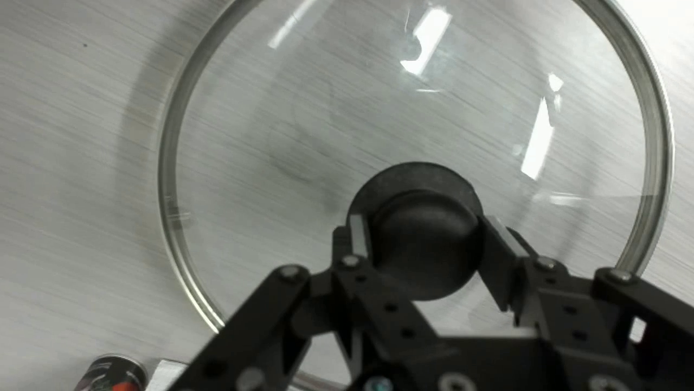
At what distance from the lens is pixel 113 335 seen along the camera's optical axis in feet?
0.901

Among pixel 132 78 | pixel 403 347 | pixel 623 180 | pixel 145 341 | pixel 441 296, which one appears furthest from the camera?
pixel 145 341

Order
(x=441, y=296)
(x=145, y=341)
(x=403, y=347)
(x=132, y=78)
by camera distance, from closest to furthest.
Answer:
(x=403, y=347)
(x=441, y=296)
(x=132, y=78)
(x=145, y=341)

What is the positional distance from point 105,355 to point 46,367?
4.5 centimetres

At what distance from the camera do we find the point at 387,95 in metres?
0.221

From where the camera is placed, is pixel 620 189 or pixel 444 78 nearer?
pixel 444 78

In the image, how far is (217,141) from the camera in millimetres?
226

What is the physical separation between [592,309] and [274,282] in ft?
0.270

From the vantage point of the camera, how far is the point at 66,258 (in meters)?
0.250

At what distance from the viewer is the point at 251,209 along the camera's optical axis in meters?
0.244

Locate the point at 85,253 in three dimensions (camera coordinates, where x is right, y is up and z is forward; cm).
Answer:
(-16.4, -3.5, 24.9)

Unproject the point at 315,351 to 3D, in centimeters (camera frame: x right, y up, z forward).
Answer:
(-2.4, -11.3, 29.3)

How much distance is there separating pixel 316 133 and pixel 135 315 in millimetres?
176

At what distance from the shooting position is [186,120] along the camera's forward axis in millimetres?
221

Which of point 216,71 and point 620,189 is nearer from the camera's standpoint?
point 216,71

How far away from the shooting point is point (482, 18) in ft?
0.677

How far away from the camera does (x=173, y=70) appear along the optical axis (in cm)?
21.0

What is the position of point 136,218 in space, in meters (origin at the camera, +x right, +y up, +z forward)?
(-0.129, -0.013, 0.242)

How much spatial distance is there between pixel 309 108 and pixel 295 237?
0.269 ft

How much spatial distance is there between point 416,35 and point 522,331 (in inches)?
6.27

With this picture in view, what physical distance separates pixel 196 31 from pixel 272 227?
0.118 metres

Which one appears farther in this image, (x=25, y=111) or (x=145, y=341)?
(x=145, y=341)

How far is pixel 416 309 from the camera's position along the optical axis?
9.7 cm
